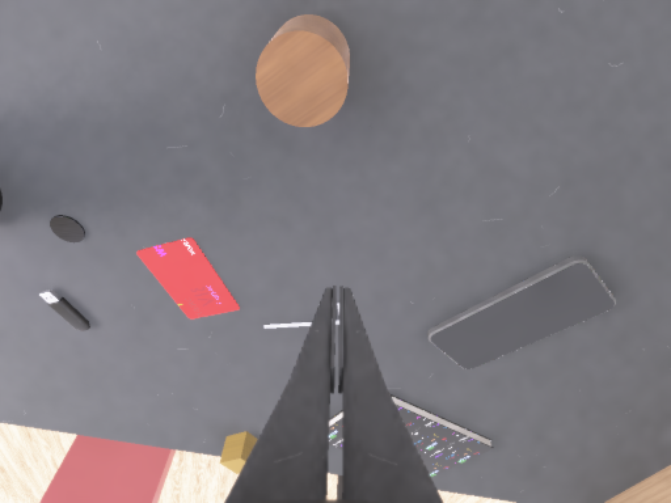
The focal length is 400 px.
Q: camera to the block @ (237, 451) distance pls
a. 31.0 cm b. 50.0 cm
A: b
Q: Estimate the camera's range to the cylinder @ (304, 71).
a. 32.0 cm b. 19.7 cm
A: b
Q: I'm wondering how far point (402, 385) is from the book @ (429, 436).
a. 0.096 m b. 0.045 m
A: a
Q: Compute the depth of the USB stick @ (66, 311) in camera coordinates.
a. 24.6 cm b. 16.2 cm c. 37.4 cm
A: c
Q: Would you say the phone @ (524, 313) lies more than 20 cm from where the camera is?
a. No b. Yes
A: b
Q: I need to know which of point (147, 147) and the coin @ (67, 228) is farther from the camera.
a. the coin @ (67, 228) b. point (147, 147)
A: a
